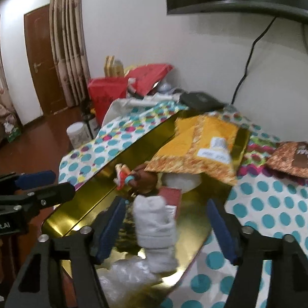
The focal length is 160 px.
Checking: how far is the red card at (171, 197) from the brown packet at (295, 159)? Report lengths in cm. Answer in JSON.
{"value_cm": 24.8}
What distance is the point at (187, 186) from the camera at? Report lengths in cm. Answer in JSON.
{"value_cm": 20.1}
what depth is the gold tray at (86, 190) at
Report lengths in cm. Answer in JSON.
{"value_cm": 19.0}
